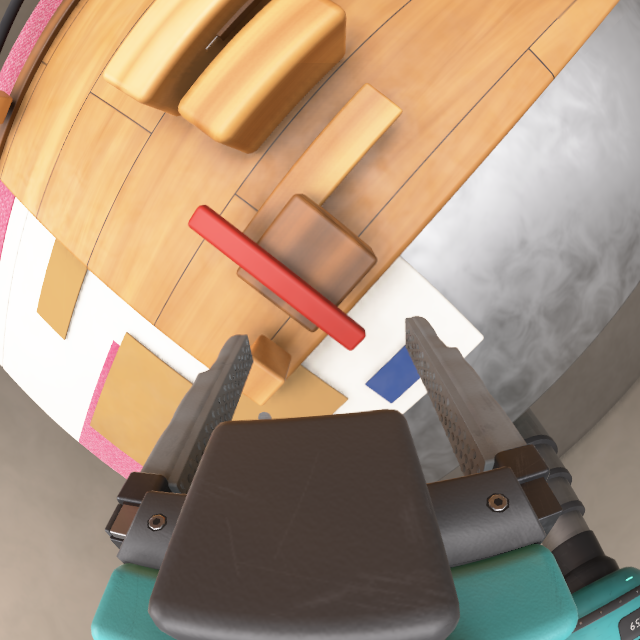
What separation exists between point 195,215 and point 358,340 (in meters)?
0.153

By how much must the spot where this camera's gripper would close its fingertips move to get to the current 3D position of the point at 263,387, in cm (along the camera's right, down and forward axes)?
(-5.4, 4.9, 11.6)

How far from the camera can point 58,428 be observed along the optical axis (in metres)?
1.306

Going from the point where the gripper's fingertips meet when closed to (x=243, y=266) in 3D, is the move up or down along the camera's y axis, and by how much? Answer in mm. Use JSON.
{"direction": "up", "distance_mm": 49}

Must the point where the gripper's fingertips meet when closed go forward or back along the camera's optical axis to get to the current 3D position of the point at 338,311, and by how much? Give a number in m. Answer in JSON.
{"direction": "forward", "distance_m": 0.073}

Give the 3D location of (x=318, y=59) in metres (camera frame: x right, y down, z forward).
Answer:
(-0.001, -0.201, 0.197)

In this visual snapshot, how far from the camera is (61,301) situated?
39.9cm

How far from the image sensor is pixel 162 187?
29.4cm

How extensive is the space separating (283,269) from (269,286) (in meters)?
0.016

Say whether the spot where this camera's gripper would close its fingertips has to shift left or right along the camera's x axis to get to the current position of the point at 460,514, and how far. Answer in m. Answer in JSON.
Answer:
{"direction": "right", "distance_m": 0.022}

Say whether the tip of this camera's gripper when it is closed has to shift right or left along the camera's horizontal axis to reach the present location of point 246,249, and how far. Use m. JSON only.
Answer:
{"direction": "left", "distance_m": 0.056}

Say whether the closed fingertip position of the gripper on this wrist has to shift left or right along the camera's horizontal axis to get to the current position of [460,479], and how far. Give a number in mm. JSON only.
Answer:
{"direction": "right", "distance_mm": 24}

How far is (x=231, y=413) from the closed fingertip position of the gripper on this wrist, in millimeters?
64

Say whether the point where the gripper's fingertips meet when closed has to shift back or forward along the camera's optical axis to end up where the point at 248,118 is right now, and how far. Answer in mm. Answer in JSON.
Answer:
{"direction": "forward", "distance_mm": 29}

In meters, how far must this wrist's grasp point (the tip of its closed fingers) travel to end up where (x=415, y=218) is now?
0.186

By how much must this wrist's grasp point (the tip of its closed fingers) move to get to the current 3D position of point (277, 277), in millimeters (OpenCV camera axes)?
(-34, -41, 63)

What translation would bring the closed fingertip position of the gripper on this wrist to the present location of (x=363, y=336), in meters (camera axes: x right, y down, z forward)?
(0.029, 0.002, 0.077)

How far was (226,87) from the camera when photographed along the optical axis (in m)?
0.180

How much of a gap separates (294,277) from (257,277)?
2.7 cm

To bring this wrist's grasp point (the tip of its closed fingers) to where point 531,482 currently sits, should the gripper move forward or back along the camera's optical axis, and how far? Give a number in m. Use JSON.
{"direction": "back", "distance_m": 0.108}
